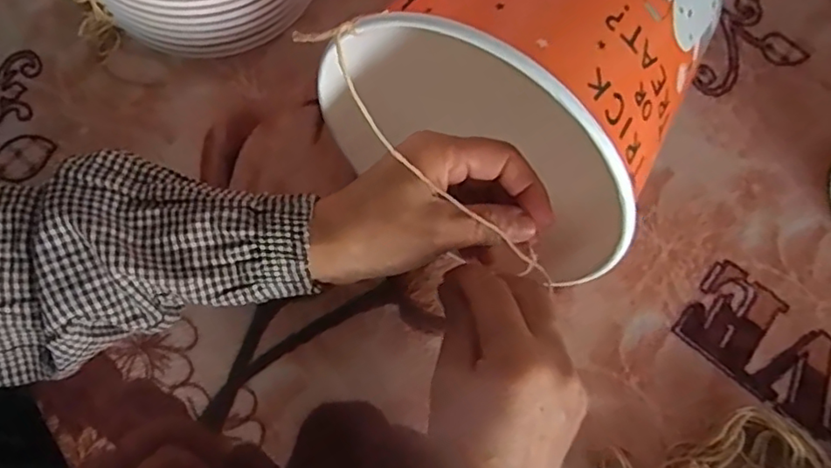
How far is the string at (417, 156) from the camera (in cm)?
27.2
